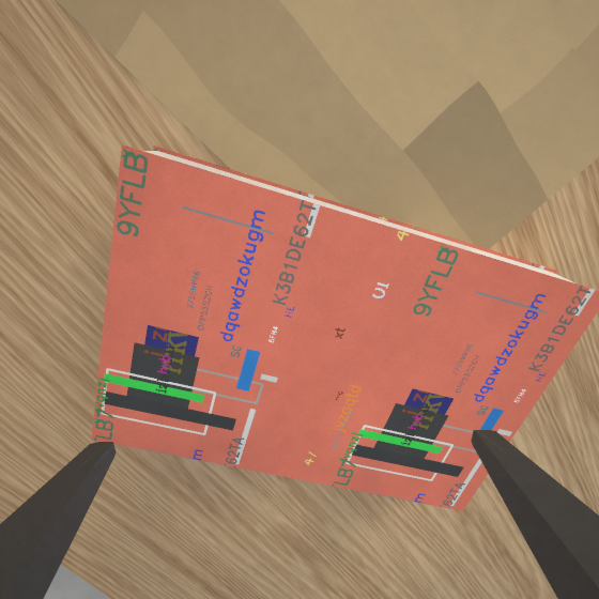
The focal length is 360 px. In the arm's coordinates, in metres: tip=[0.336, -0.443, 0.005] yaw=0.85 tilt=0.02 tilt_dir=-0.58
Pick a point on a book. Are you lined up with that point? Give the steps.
Book: pixel (317, 335)
Spot straight below the gripper: (292, 340)
Gap right in the picture ≈ 0.010 m
Gap up in the picture ≈ 0.002 m
Picture right, in the arm's axes = (cos(yaw), sin(yaw)) = (cos(0.85), sin(0.85)) = (0.660, 0.751)
Picture up, in the arm's axes = (-sin(yaw), cos(yaw)) = (-0.751, 0.660)
Move = gap right * picture right + gap up * picture up = 0.010 * (0.660, 0.751) + 0.002 * (-0.751, 0.660) = (0.005, 0.009) m
Target = tip + move = (0.336, -0.443) + (0.005, 0.009) = (0.341, -0.434) m
Length of the move = sqrt(0.005^2 + 0.009^2) = 0.010 m
Lined up (within 0.02 m)? 0.010 < 0.02, so yes
